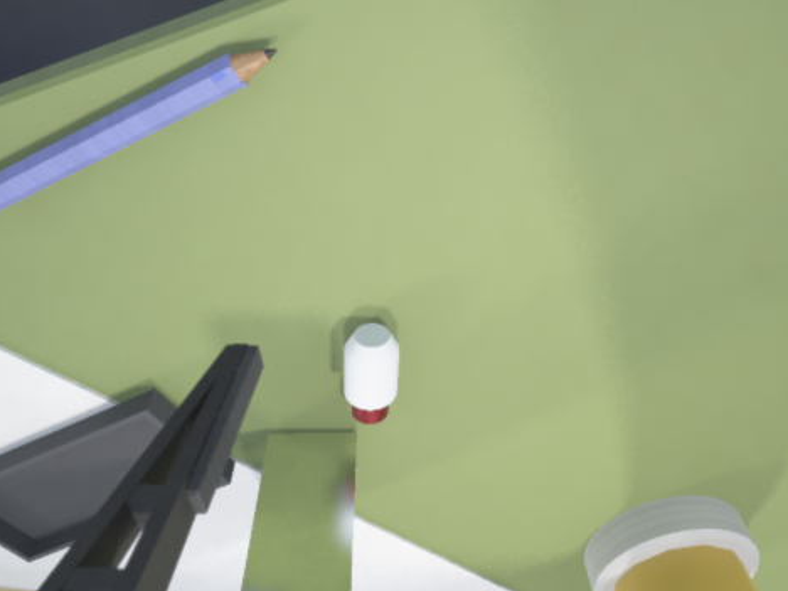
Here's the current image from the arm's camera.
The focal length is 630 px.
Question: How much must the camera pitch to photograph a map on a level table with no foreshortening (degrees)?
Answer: 38

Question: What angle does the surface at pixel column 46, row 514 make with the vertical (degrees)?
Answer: 90

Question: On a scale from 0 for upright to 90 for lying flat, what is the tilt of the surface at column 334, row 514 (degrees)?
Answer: 0

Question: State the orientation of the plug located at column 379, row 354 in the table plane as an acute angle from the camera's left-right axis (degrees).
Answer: 88

